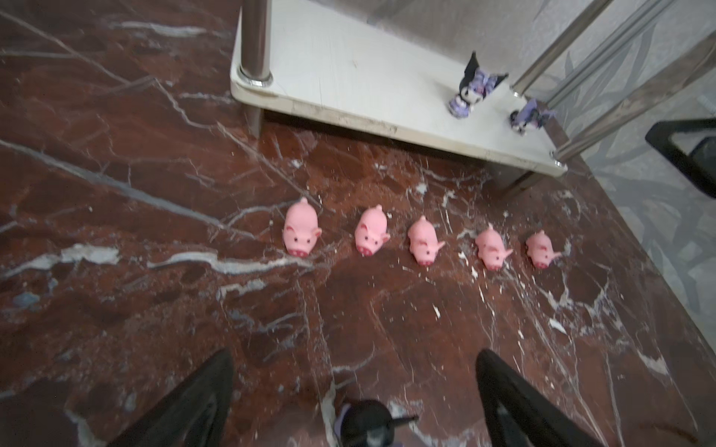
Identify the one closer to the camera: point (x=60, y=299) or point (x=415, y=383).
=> Point (x=60, y=299).
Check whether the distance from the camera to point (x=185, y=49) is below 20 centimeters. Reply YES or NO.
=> NO.
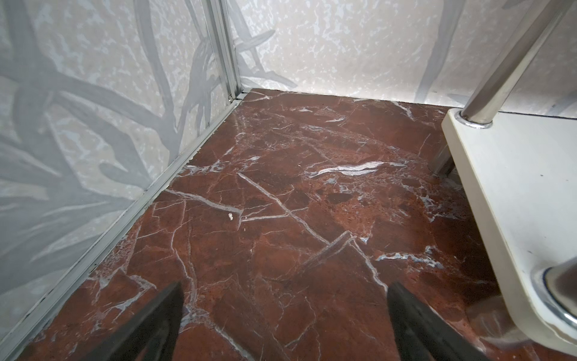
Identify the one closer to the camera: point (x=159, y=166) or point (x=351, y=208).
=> Point (x=351, y=208).
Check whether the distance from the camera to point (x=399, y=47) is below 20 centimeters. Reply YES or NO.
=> NO.
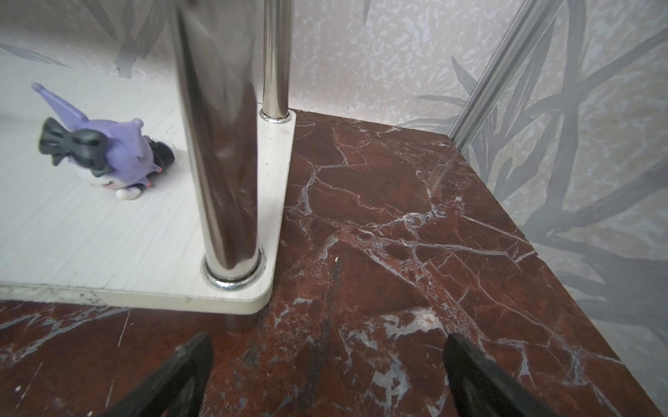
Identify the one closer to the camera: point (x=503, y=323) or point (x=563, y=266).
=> Point (x=503, y=323).
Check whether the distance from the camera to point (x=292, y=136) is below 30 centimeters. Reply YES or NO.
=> YES.
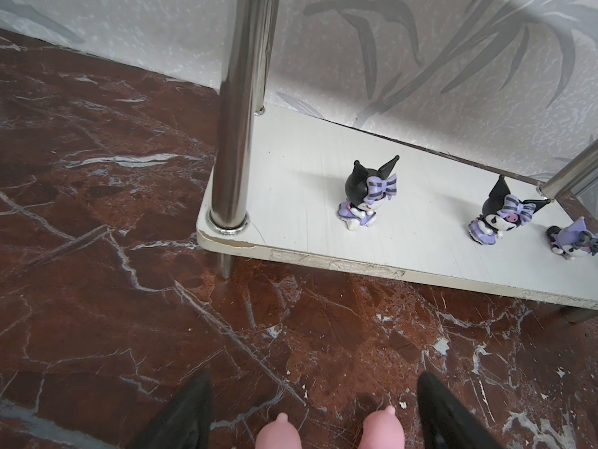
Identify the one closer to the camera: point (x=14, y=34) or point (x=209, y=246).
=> Point (x=209, y=246).
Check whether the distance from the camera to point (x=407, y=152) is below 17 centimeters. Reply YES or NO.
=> NO.
